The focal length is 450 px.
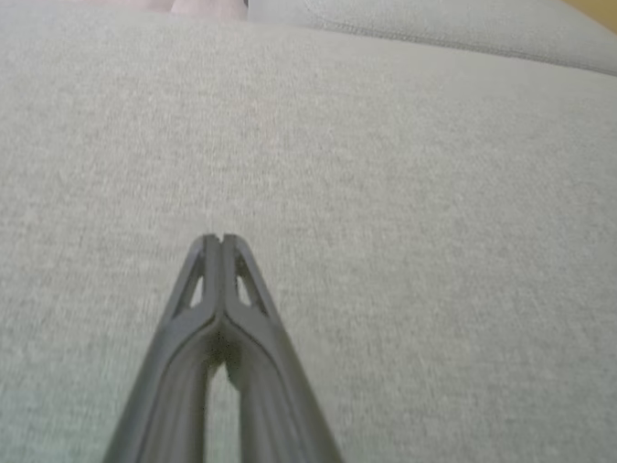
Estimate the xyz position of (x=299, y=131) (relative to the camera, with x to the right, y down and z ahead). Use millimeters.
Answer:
(-5, -52, 236)

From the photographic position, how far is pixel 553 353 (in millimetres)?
176

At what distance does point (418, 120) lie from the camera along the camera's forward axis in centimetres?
27.2

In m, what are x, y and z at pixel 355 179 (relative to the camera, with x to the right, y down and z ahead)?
(0.021, -0.024, 0.216)

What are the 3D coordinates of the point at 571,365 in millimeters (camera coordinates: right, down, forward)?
(90, 46, 174)

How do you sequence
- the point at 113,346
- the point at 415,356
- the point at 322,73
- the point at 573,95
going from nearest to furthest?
the point at 113,346 → the point at 415,356 → the point at 322,73 → the point at 573,95

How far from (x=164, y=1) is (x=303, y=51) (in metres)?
1.45

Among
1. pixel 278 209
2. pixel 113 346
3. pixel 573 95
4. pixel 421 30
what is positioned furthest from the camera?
pixel 421 30

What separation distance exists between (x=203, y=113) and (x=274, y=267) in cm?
10.6

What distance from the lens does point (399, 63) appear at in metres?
0.34

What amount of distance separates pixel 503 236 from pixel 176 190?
5.56 inches

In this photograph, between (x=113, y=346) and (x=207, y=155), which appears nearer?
(x=113, y=346)

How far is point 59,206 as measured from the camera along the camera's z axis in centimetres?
16.1

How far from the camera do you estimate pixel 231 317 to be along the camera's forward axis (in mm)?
78

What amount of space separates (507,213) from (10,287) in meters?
0.21

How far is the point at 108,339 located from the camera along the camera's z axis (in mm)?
133

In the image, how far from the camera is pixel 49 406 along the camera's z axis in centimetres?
11.6

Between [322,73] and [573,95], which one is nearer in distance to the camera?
[322,73]

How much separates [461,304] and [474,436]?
0.05 meters

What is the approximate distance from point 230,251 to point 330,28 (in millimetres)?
569

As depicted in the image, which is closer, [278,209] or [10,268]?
[10,268]

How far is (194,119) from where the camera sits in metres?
0.22

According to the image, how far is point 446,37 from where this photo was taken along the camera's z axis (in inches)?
24.15
